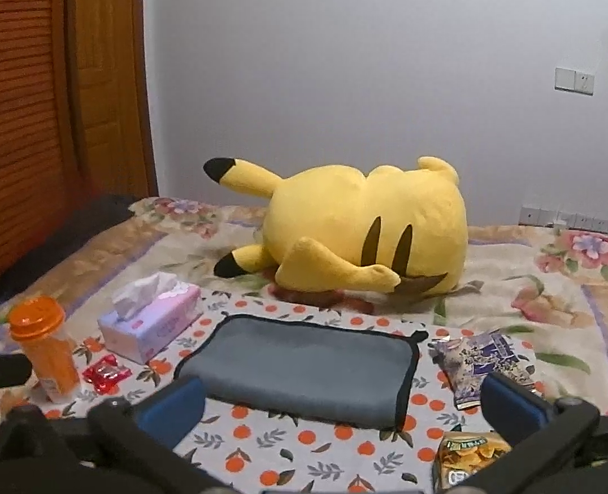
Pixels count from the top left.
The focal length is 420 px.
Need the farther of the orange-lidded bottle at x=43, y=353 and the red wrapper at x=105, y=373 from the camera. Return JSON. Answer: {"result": "red wrapper"}
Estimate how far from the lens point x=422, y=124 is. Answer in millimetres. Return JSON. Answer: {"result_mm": 1663}
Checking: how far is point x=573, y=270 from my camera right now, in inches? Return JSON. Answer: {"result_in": 32.0}
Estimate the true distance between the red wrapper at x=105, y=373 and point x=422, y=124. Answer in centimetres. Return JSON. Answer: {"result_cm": 153.5}
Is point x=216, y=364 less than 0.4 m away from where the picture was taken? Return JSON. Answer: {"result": false}
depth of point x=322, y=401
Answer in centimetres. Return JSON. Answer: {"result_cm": 47.8}
